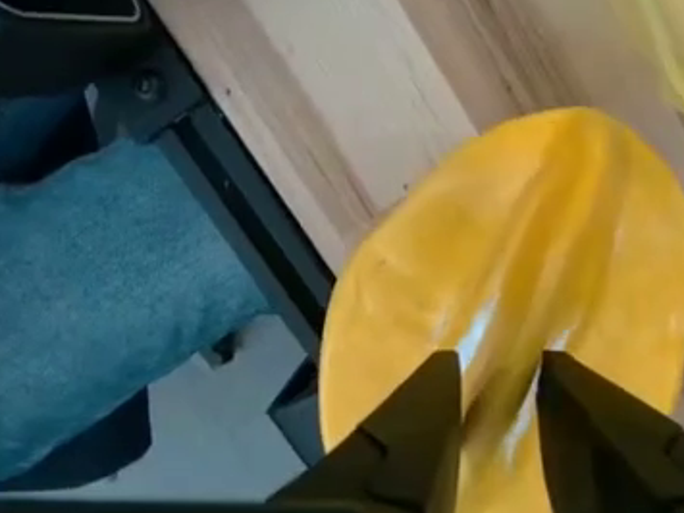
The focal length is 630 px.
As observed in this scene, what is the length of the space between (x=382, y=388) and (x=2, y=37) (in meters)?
0.095

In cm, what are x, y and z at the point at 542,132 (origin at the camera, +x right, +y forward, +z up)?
(3.4, 10.4, 2.1)

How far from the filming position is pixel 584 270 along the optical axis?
106 mm

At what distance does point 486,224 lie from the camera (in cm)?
10.8

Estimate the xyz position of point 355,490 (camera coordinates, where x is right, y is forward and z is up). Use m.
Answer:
(0.001, 0.061, -0.023)

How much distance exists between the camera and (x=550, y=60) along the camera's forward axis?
140mm

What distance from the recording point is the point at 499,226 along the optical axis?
0.351ft

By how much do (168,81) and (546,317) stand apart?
0.113 m

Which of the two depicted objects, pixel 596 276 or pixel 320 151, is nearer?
pixel 596 276

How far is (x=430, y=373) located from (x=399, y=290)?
2.5 centimetres

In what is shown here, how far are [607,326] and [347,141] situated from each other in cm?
8.0

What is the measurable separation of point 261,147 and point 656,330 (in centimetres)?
10.5

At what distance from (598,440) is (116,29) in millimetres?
132

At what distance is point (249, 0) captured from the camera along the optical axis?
156 millimetres

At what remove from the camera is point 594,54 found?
0.448 feet

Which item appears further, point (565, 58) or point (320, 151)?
point (320, 151)

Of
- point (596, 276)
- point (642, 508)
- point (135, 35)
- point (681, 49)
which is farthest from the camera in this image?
point (135, 35)

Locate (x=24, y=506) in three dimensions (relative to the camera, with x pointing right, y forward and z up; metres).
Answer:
(-0.018, 0.039, -0.015)

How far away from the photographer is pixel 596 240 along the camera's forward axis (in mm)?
105

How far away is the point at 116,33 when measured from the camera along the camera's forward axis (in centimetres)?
14.8

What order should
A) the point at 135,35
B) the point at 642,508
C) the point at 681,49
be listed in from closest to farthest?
the point at 642,508
the point at 681,49
the point at 135,35

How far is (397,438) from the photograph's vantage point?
0.234 ft

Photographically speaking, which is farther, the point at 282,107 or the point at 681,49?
the point at 282,107
